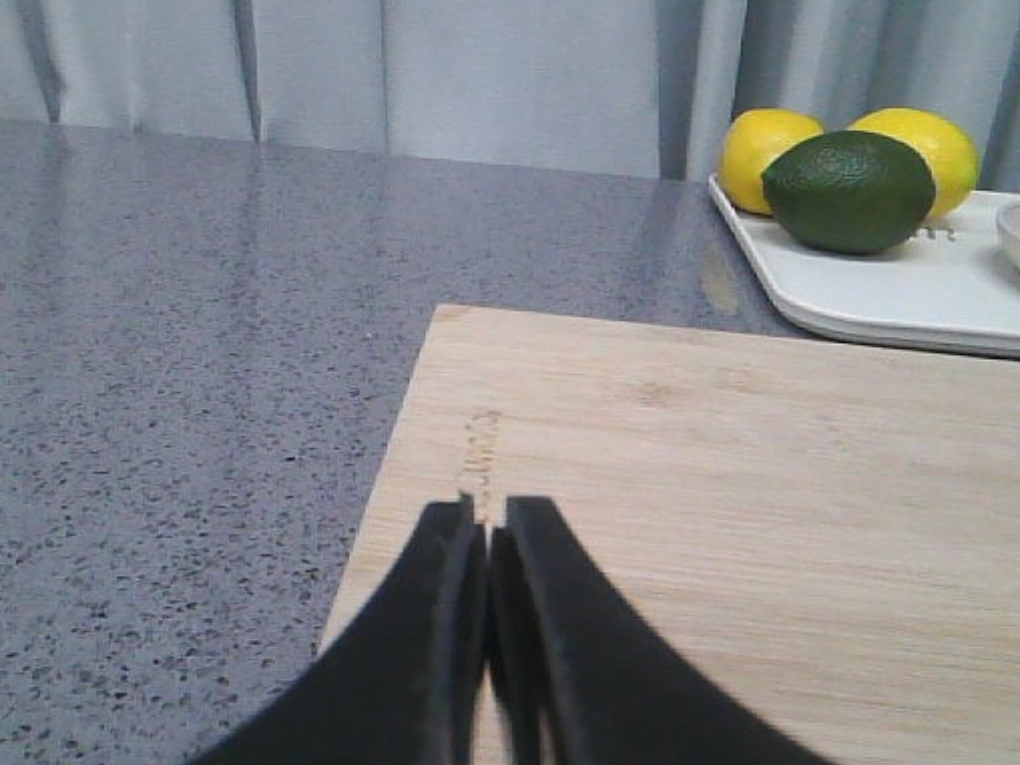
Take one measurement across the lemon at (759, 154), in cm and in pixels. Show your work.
Real size ~ 5.9 cm
Edges: (731, 199), (787, 111)
Apparent size = sqrt((787 - 731)**2 + (199 - 111)**2) = 104 px
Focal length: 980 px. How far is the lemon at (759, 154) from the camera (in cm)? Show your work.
Depth = focal length * real size / apparent size = 980 * 5.9 / 104 = 55.6 cm
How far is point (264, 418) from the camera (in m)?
0.320
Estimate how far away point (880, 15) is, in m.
0.680
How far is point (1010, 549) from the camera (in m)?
0.255
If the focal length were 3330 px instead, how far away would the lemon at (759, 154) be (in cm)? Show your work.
Depth = focal length * real size / apparent size = 3330 * 5.9 / 104 = 188.9 cm
